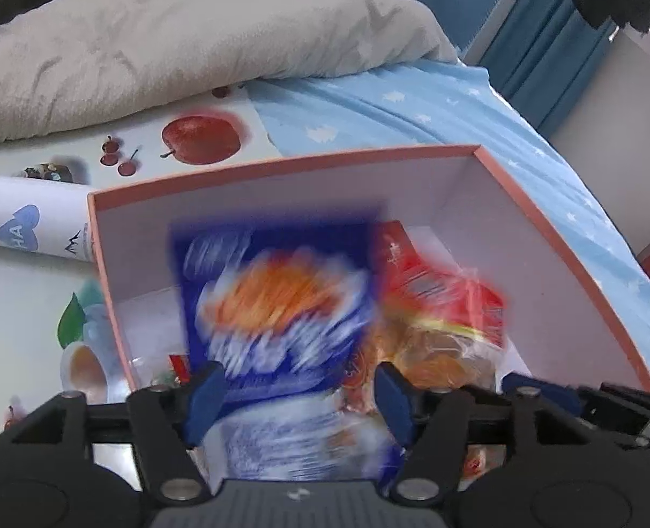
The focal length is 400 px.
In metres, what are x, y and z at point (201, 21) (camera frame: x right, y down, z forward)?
(-0.144, -0.295, 0.404)

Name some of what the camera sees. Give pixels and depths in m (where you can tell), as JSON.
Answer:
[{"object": "bed", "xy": [435, 100], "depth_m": 0.645}, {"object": "white spray can", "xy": [6, 219], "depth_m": 0.235}, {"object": "blue snack bag", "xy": [280, 309]}, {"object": "grey duvet", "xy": [114, 37], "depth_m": 0.372}, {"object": "open box", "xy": [568, 262], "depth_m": 0.305}]

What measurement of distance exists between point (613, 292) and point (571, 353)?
0.978ft

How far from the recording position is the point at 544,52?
176.2cm

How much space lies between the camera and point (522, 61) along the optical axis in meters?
1.890

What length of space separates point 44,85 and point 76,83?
0.037m

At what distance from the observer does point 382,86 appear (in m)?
0.608

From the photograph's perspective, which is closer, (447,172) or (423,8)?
(447,172)

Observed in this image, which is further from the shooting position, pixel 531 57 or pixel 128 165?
pixel 531 57

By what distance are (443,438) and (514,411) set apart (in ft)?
0.080

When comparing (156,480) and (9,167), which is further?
(9,167)

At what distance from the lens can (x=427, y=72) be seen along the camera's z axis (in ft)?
2.290

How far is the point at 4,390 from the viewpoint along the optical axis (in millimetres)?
207

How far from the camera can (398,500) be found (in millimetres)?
57

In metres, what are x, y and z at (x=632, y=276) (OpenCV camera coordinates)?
(0.548, 0.017, 0.557)

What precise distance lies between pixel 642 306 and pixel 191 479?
0.741 m

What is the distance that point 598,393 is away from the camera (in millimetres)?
178

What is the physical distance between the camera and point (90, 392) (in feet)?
0.771
